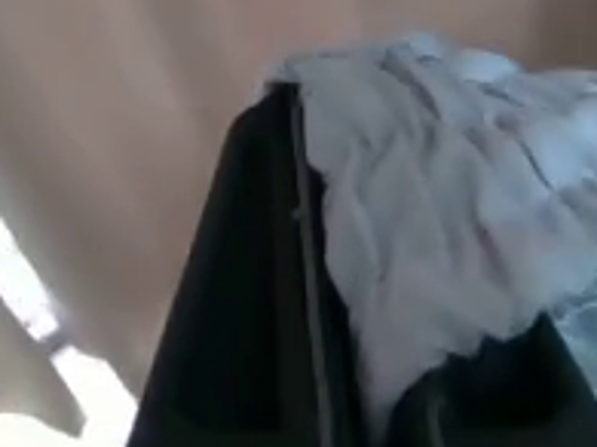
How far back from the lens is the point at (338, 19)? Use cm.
95.0 centimeters
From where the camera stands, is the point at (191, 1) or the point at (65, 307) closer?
the point at (191, 1)
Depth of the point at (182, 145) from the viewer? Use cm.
94.9 centimeters
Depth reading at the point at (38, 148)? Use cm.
87.2 centimeters
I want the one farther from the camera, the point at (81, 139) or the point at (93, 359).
the point at (93, 359)
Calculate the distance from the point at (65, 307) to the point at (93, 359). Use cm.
9.8 centimeters
